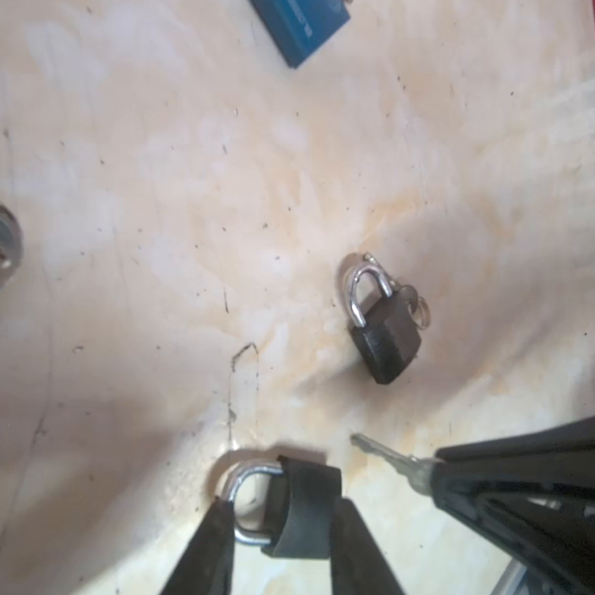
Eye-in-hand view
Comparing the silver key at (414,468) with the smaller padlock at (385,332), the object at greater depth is the smaller padlock.
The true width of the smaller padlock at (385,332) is 5 centimetres.
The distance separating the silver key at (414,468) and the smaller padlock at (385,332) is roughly 5 centimetres.
